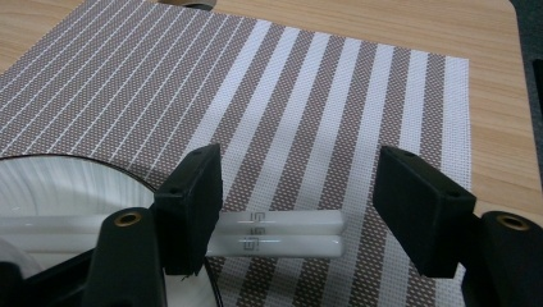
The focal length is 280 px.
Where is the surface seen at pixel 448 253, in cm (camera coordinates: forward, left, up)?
(7.0, -4.5, -2.6)

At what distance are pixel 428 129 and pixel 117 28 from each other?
0.757ft

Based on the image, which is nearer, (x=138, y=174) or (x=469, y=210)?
(x=469, y=210)

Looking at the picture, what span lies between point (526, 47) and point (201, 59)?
1.34m

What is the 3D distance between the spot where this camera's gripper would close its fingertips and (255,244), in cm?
3.5

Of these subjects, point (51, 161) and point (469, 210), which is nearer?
point (469, 210)

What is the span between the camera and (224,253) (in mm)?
105

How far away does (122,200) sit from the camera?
0.390 ft

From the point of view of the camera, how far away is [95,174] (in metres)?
0.12

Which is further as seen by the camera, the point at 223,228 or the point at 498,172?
the point at 498,172

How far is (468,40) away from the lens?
0.20 metres

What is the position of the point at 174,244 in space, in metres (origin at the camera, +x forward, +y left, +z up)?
(0.069, 0.024, -0.023)

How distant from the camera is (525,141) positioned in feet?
0.50

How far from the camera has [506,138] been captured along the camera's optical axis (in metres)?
0.15

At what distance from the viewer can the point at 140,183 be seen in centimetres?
11.2

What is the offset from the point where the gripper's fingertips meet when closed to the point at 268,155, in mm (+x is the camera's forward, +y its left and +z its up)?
(41, 10, 5)

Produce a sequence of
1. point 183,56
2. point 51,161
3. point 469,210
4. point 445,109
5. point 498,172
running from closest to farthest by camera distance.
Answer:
point 469,210 → point 51,161 → point 498,172 → point 445,109 → point 183,56

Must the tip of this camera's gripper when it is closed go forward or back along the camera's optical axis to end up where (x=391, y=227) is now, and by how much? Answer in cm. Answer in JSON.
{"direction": "back", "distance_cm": 2.3}

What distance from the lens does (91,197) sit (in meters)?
0.12

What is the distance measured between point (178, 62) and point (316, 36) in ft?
0.33

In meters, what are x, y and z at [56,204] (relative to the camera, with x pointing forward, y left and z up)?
(0.125, 0.097, -0.023)

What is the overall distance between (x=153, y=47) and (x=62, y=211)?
12.7 centimetres

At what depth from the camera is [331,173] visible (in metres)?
0.15

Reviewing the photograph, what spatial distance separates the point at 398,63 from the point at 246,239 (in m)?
0.16

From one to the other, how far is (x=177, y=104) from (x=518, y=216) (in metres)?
0.17

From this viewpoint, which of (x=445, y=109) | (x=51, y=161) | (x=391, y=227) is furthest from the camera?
(x=445, y=109)

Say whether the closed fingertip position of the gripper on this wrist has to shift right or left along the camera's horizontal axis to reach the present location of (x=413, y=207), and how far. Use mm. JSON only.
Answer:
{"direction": "right", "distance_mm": 31}
